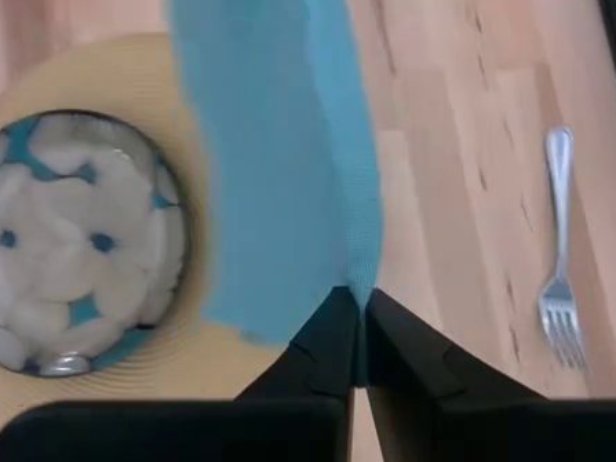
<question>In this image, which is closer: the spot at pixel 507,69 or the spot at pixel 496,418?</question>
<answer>spot at pixel 496,418</answer>
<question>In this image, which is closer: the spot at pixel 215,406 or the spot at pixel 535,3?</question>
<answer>spot at pixel 215,406</answer>
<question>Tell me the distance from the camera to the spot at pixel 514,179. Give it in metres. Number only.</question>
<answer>0.363</answer>
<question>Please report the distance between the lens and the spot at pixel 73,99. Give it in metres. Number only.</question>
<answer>0.388</answer>
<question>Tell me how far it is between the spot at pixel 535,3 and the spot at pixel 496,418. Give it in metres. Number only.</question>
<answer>0.433</answer>
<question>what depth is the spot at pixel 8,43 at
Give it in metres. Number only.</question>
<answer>0.399</answer>
